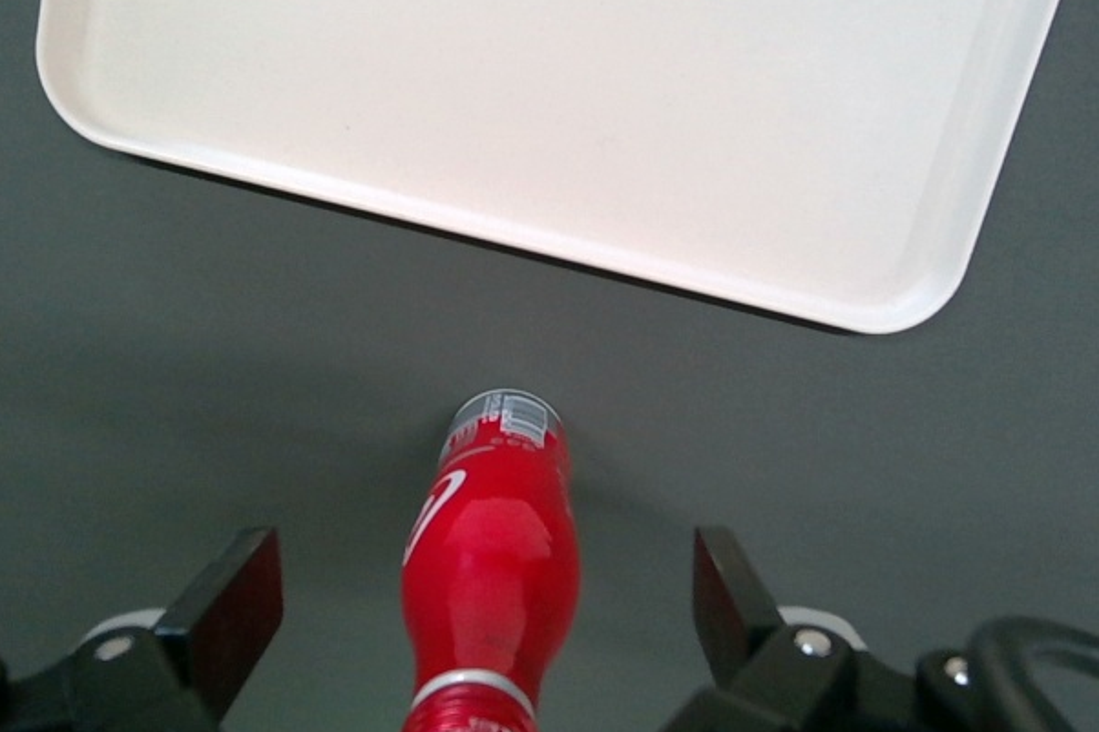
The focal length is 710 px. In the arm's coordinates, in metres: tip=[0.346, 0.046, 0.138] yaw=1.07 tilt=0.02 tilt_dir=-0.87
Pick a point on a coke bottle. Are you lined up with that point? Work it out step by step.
Coke bottle: at (488, 563)
Spot straight below the gripper: (505, 371)
Offset right in the picture ≈ -0.001 m
Offset up in the picture ≈ -0.021 m
Picture right, in the arm's axes = (cos(yaw), sin(yaw)) = (cos(1.07), sin(1.07)) = (0.480, 0.877)
Picture up, in the arm's axes = (-sin(yaw), cos(yaw)) = (-0.877, 0.480)
Move = offset right * picture right + offset up * picture up = -0.001 * (0.480, 0.877) + (-0.021) * (-0.877, 0.480) = (0.018, -0.011) m
New position = tip + move = (0.346, 0.046) + (0.018, -0.011) = (0.364, 0.035) m
Distance to move = sqrt(0.018^2 + (-0.011)^2) = 0.021 m
Lined up (within 0.02 m)? 0.021 >= 0.02, so no
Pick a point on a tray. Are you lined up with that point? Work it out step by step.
Tray: at (533, 61)
Spot straight below the gripper: (505, 371)
Offset right in the picture ≈ 0.014 m
Offset up in the picture ≈ 0.128 m
Picture right, in the arm's axes = (cos(yaw), sin(yaw)) = (cos(1.07), sin(1.07)) = (0.480, 0.877)
Picture up, in the arm's axes = (-sin(yaw), cos(yaw)) = (-0.877, 0.480)
Move = offset right * picture right + offset up * picture up = 0.014 * (0.480, 0.877) + 0.128 * (-0.877, 0.480) = (-0.106, 0.074) m
New position = tip + move = (0.346, 0.046) + (-0.106, 0.074) = (0.240, 0.120) m
Distance to move = sqrt((-0.106)^2 + 0.074^2) = 0.129 m
Lined up (within 0.02 m)? 0.129 >= 0.02, so no
